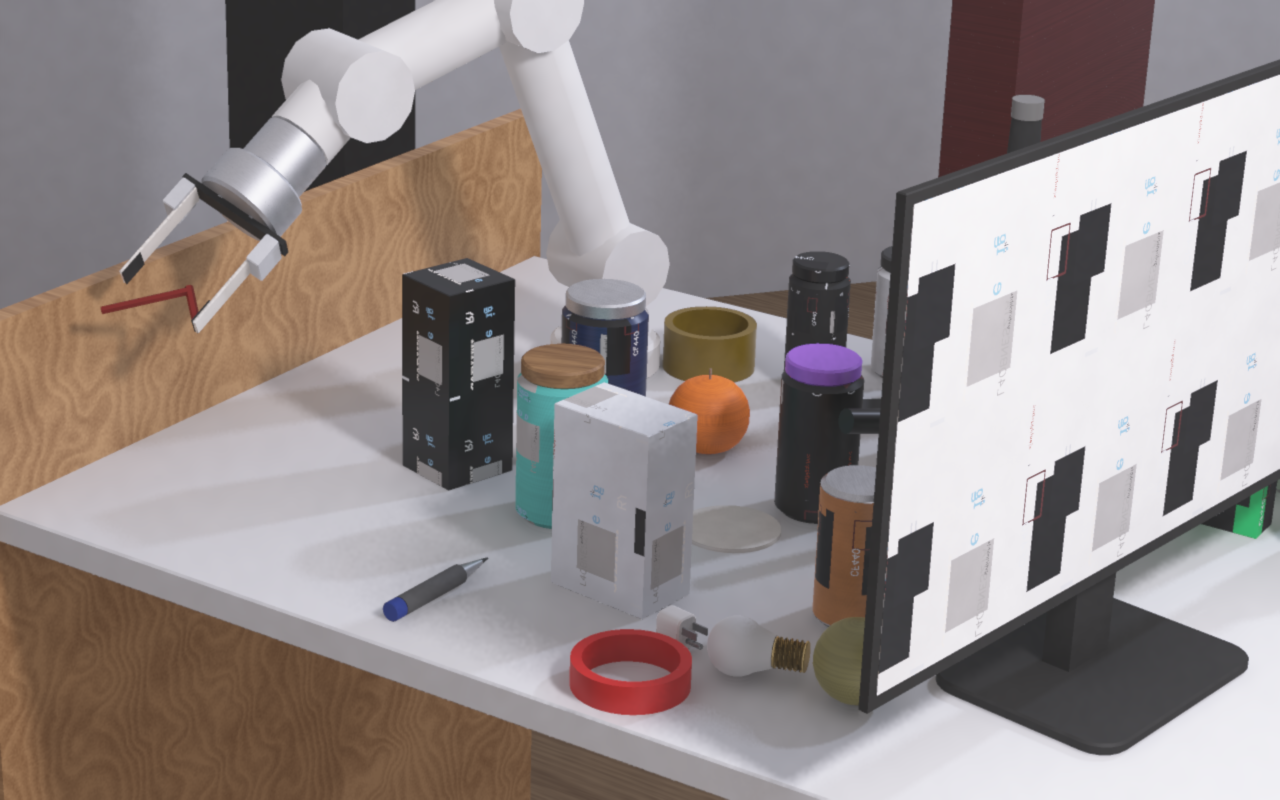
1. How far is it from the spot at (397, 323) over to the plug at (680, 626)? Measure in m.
0.76
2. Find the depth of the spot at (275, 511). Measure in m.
2.27
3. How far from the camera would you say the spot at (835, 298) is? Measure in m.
2.51
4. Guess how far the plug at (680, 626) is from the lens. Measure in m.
2.04
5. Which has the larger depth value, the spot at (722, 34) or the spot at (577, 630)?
spot at (722, 34)
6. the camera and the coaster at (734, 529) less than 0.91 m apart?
No
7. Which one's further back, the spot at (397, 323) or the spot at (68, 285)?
spot at (397, 323)
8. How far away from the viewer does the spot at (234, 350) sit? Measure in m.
2.49
